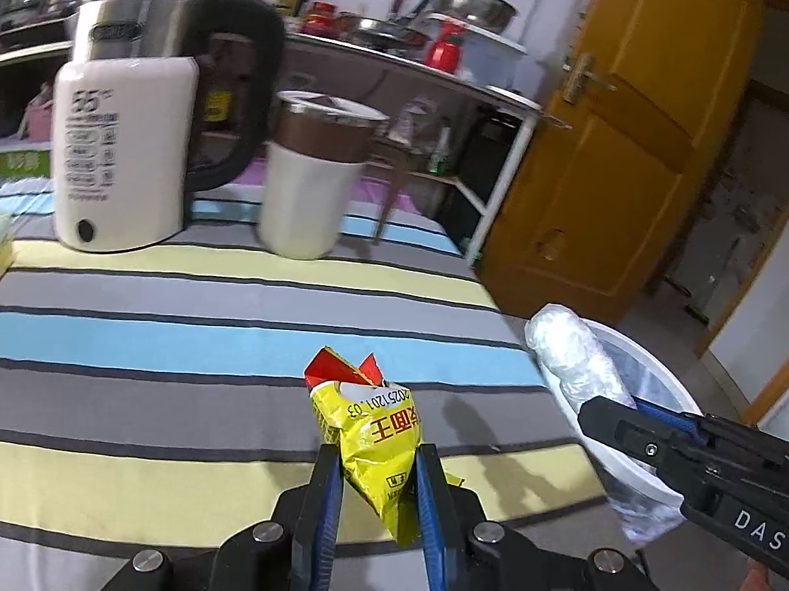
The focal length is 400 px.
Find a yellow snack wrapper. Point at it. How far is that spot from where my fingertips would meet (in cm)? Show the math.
Where the fingertips would meet: at (379, 455), depth: about 13.1 cm
Yellow snack wrapper: at (365, 414), depth: about 11.4 cm
Ahead = object depth - fingertip depth = 11.4 - 13.1 = -1.7 cm
Right of the fingertips: about -0.4 cm
Down from the fingertips: about -1.6 cm
Total distance = sqrt(ahead^2 + right^2 + down^2) = sqrt((-1.7)^2 + (-0.4)^2 + (-1.6)^2) = 2.4 cm
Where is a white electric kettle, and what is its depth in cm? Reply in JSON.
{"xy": [127, 95], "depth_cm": 19.7}
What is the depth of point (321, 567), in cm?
7.6
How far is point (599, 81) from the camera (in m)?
0.85
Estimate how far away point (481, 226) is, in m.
1.07
